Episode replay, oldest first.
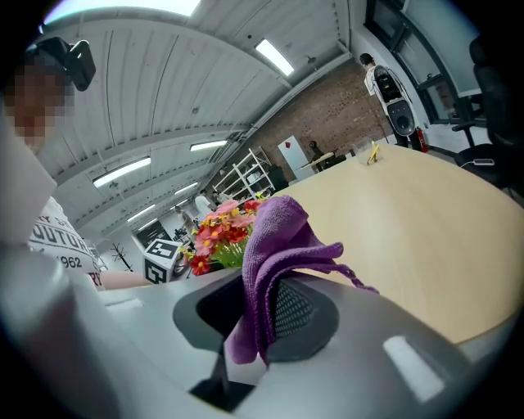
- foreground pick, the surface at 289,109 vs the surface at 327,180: The surface at 327,180
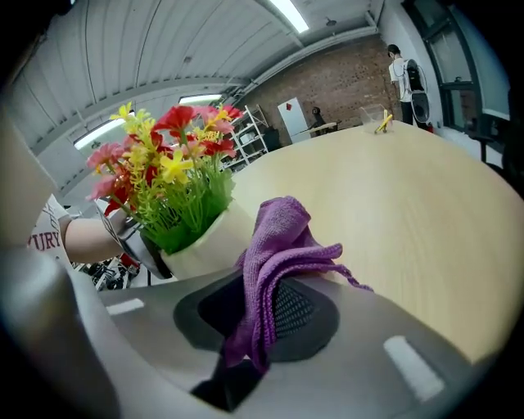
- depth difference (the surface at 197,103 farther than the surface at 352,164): 2.77 m
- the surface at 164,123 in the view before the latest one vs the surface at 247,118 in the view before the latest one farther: The surface at 247,118 in the view before the latest one
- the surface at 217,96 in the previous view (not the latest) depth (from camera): 2.05 m
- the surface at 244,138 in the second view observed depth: 3.98 m
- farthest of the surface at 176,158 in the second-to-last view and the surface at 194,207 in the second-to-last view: The surface at 194,207 in the second-to-last view
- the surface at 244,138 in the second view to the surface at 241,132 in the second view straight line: 0.27 m
